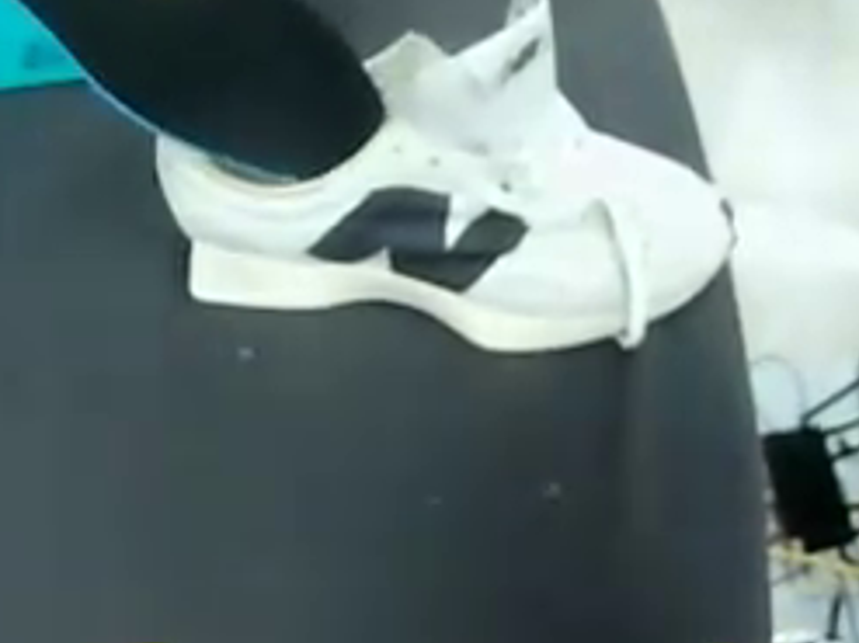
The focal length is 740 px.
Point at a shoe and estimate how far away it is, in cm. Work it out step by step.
Location: (492, 217)
Edge pixels: (375, 61), (503, 350)
Span in pixels = √((503 - 375)² + (350 - 61)²) = 316 px
True span ≈ 15.3 cm
Distance = focal length · true span / span in pixels = 740 · 15.3 / 316 = 35.8 cm
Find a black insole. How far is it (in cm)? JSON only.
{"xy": [213, 53], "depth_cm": 26.9}
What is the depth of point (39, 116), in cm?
43.8
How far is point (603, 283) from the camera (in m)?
0.338
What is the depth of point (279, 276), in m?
0.364
